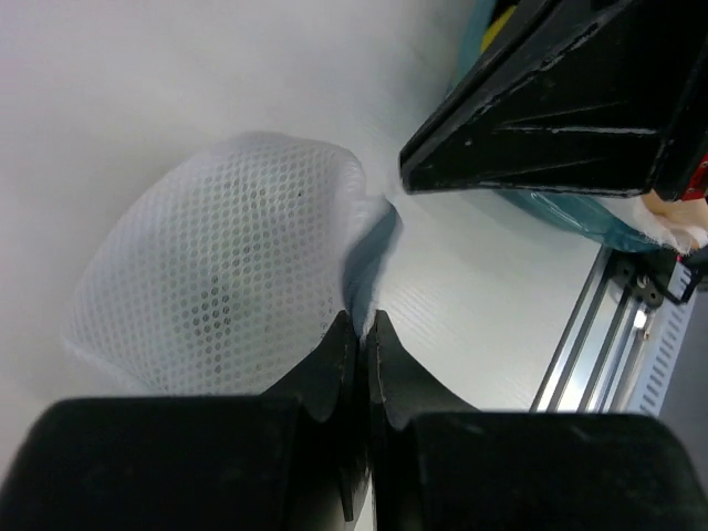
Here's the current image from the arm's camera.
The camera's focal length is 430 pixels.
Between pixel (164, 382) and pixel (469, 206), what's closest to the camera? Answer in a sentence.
I'd say pixel (164, 382).

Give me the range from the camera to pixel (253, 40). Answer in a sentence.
It's about 32.5 centimeters away.

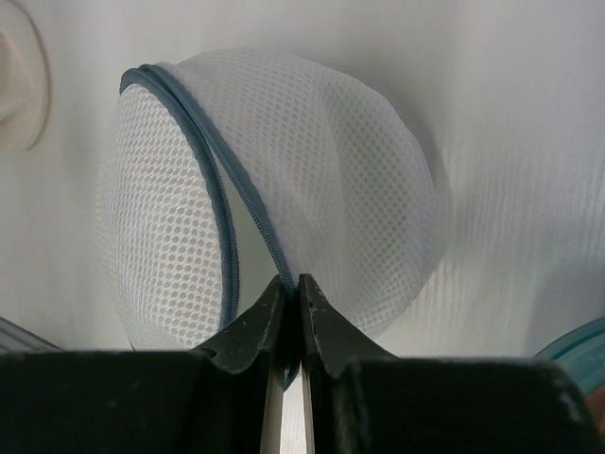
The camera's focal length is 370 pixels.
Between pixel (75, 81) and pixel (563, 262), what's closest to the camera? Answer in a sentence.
I'd say pixel (563, 262).

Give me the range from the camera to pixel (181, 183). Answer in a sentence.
It's about 13.5 centimeters away.

